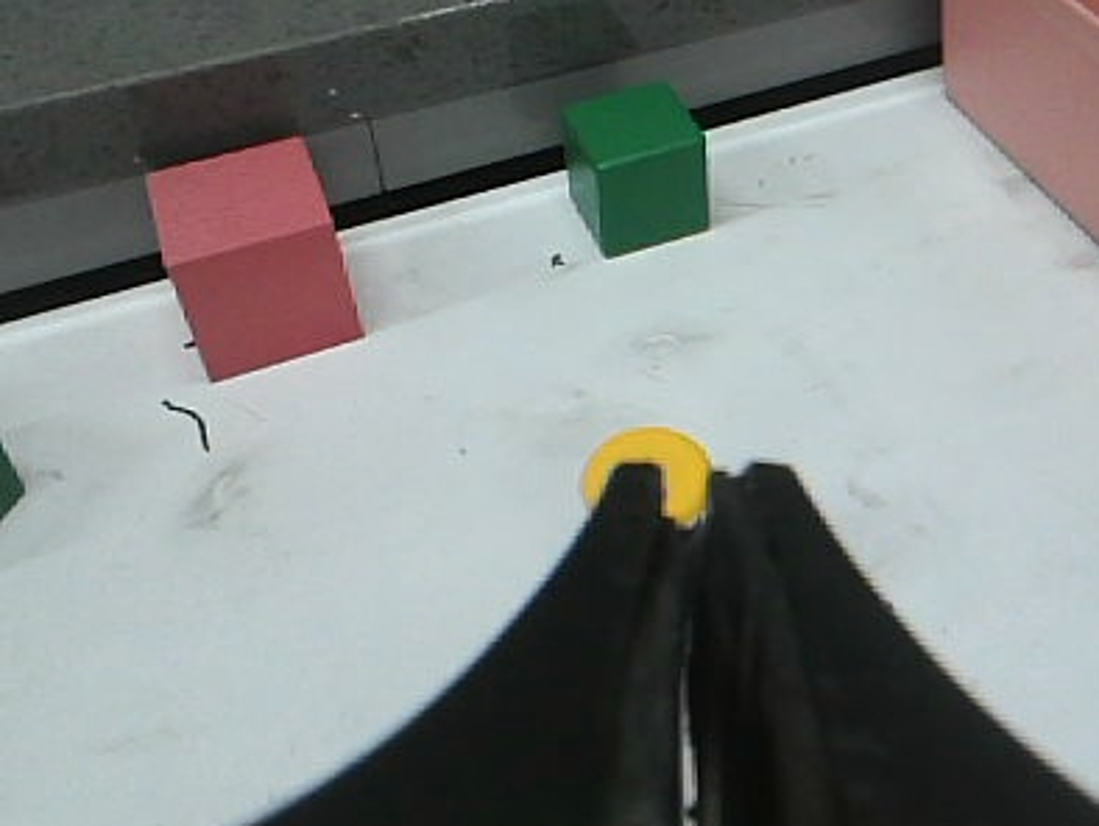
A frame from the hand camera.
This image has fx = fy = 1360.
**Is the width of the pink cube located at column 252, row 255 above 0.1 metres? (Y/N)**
N

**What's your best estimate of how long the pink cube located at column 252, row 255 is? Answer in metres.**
approximately 0.083 metres

